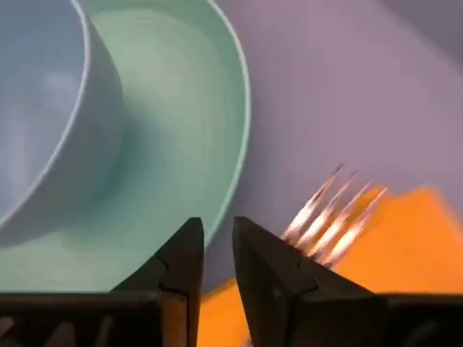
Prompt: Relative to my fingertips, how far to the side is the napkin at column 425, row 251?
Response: 8.5 centimeters right

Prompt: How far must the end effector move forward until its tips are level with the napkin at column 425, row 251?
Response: Approx. 0.8 centimeters

